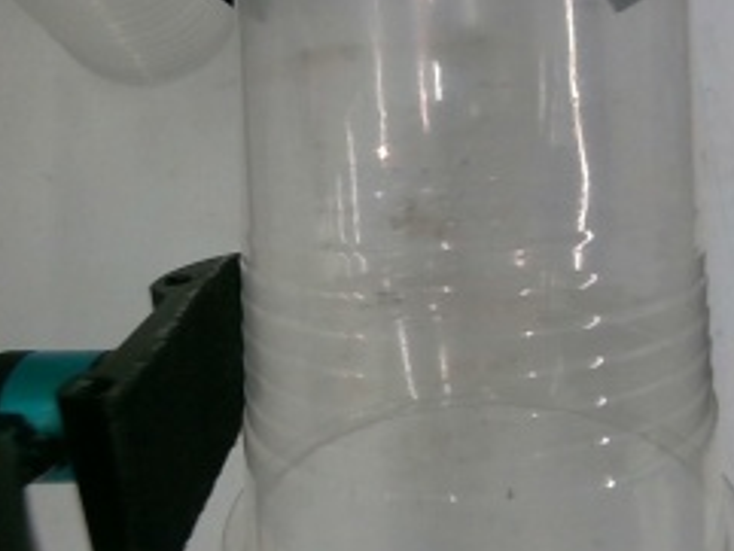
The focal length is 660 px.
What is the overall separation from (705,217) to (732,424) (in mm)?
81

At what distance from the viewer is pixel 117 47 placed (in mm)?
222

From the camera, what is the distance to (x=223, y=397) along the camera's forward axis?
0.090m

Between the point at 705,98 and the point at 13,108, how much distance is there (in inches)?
10.43

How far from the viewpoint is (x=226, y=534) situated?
0.235 m

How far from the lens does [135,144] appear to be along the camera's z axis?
250 mm

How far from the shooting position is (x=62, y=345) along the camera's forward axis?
0.243m

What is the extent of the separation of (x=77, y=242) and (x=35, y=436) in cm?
19.1

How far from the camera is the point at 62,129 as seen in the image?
25.1 centimetres

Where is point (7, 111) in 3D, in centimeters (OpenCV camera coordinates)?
(-13.0, -6.0, 25.1)

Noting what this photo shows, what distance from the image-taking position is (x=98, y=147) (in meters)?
0.250

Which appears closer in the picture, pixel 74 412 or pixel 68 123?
pixel 74 412

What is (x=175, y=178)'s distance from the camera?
0.817 ft

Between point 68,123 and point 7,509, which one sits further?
point 68,123

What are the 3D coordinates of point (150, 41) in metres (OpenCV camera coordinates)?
(-0.070, -0.077, 0.223)

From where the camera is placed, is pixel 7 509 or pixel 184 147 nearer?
pixel 7 509

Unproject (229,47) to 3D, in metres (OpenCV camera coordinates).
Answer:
(-0.051, -0.087, 0.255)

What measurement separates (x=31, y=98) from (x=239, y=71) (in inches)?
2.95

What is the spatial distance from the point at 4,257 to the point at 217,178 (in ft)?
0.259

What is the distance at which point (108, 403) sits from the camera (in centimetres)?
6.5

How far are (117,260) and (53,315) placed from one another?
29 millimetres
